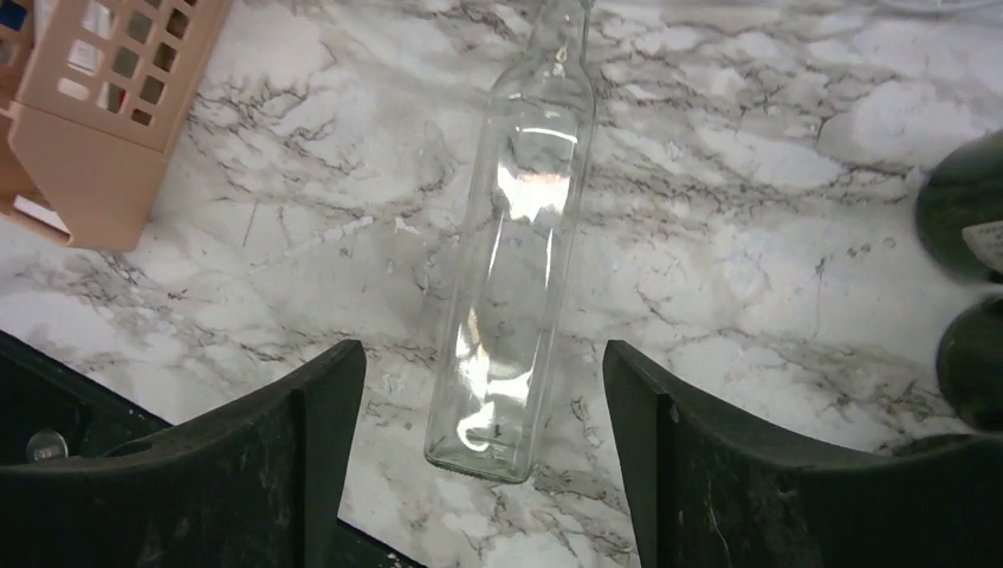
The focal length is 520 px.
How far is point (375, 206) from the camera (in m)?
0.305
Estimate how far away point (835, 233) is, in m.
0.269
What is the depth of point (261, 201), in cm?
31.6
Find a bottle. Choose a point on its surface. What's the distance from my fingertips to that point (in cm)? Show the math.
Where the fingertips would meet: pixel (486, 352), depth ≈ 14.9 cm
Bottle: pixel (531, 165), depth ≈ 29.2 cm
Forward = object depth - fingertip depth = 29.2 - 14.9 = 14.3 cm
Right of the fingertips ≈ 2.1 cm
Down from the fingertips ≈ -8.8 cm
Total distance = √(forward² + right² + down²) = √(14.3² + 2.1² + (-8.8)²) = 16.9 cm
